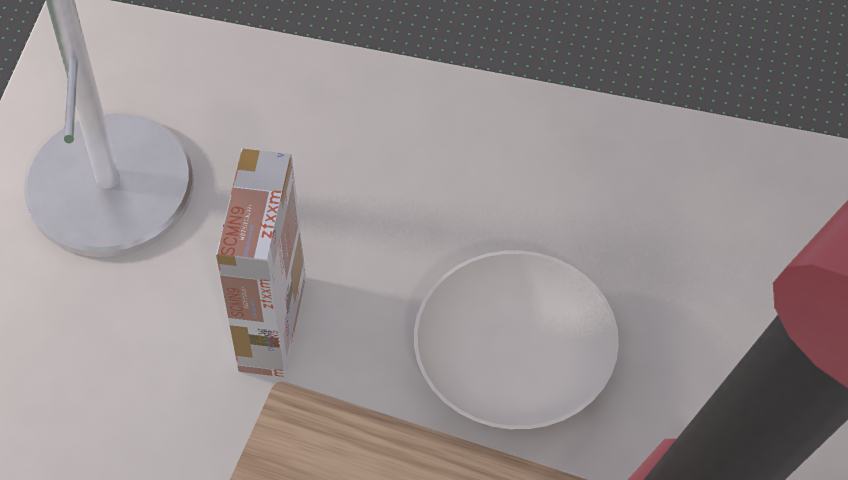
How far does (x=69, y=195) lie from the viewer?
151.9 centimetres

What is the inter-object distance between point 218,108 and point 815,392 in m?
0.774

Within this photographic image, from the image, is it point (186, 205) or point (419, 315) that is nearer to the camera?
point (419, 315)

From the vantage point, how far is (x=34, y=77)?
1.602m

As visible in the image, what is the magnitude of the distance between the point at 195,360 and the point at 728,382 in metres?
0.548

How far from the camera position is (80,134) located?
155.2cm

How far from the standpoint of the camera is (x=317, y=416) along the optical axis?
4.667 ft

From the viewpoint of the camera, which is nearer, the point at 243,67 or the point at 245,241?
the point at 245,241

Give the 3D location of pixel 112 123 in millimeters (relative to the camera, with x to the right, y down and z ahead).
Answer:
(-264, -99, 1558)

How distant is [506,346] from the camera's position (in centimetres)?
145.1

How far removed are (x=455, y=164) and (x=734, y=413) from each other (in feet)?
1.892

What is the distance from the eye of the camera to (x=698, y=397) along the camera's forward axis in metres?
1.431

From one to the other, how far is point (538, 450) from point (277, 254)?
256 mm

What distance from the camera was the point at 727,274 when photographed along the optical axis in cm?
149.0

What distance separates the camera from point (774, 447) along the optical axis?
39.61 inches

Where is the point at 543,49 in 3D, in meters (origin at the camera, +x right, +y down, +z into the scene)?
(0.172, -0.274, 2.645)

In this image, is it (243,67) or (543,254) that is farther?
(243,67)
